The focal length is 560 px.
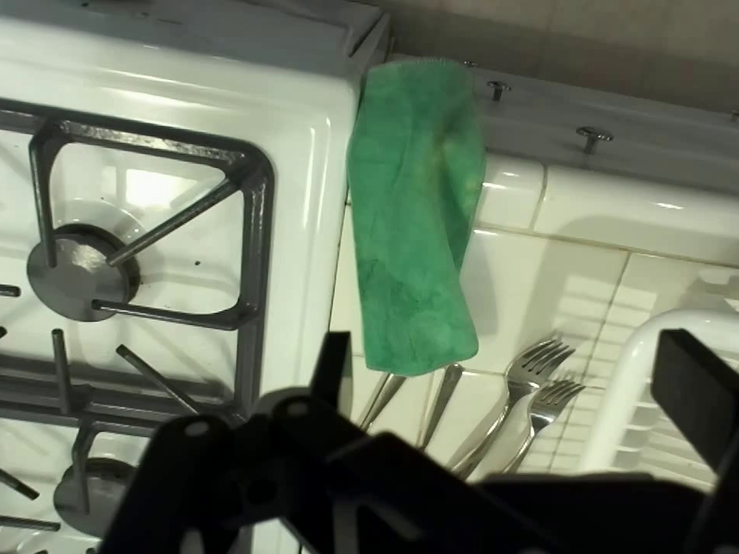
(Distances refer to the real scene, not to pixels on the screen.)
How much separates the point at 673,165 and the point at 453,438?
0.891 ft

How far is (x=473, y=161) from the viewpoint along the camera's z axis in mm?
333

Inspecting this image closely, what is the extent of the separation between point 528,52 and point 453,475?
1.21 m

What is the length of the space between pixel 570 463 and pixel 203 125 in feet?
1.22

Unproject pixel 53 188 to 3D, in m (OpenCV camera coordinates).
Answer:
(-0.214, -0.060, 0.398)

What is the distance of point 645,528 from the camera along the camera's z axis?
8.2 cm

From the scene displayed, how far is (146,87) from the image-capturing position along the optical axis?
343 millimetres

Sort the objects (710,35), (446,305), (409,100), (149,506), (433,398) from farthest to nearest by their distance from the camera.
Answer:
1. (710,35)
2. (433,398)
3. (446,305)
4. (409,100)
5. (149,506)

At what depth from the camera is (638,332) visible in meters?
0.28

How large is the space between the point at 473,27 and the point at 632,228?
908 mm

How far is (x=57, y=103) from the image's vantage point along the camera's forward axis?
350mm

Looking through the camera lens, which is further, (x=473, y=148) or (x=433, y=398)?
(x=433, y=398)

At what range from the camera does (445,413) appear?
43.3 centimetres

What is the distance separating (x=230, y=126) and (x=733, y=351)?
303 mm

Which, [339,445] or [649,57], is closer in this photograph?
[339,445]

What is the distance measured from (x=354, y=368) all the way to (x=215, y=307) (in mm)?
120

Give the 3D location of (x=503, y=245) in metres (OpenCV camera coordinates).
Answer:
(0.088, -0.021, 0.368)

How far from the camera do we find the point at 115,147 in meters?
0.36

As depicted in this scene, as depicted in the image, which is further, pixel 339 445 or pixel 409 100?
pixel 409 100

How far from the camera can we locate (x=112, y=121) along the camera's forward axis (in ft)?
1.16

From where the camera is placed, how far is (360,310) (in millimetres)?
396

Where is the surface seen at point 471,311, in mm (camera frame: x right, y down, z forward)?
(72, 24, 393)

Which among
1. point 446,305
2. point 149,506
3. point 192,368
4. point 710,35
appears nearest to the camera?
point 149,506
